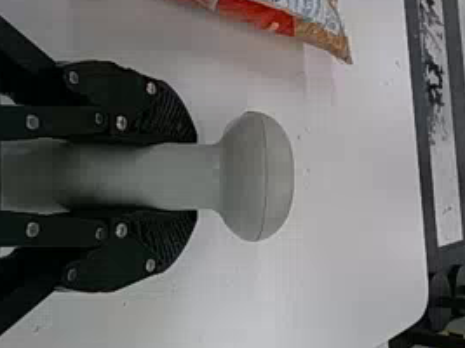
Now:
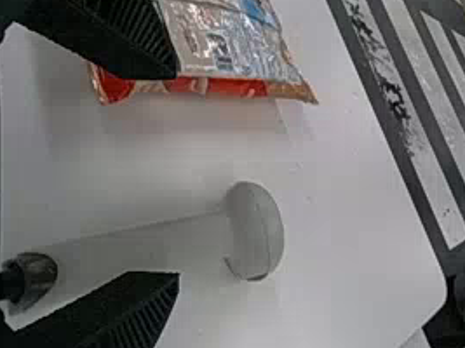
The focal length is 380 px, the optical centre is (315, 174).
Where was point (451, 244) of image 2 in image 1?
[442, 241]
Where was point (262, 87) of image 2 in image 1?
[289, 24]
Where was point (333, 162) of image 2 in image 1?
[348, 137]
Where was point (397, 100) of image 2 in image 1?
[436, 83]
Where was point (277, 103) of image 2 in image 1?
[304, 50]
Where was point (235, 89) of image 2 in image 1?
[255, 16]
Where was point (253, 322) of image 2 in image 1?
[196, 302]
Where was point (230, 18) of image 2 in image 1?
out of view
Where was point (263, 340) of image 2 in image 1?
[203, 324]
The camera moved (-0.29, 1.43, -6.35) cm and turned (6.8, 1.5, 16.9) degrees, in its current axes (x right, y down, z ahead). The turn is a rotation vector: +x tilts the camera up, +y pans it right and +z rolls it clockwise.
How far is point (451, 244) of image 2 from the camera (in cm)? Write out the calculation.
Same point in image 1: (442, 241)
Lens distortion: small
Corrected for the turn = (442, 241) rotated by (-6.8, -1.5, -16.9) degrees = (455, 248)
Parallax in x = 455 - 451 = 4 px, too small to triangulate
Depth ~ 232.8 cm
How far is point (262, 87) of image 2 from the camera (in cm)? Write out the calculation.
Same point in image 1: (289, 24)
Lens distortion: small
Corrected for the turn = (289, 24) rotated by (-6.8, -1.5, -16.9) degrees = (246, 88)
Parallax in x = 246 - 262 = -16 px
Pixels from centre = 246 - 315 = -69 px
Depth = (focal length * move right - pixels from centre * move ahead) / parallax = (380 * (-0.29) - (-69) * (-6.35)) / (-16) = (-110.2 - 438.15) / (-16) = -548.35 / (-16) = 34.3 cm
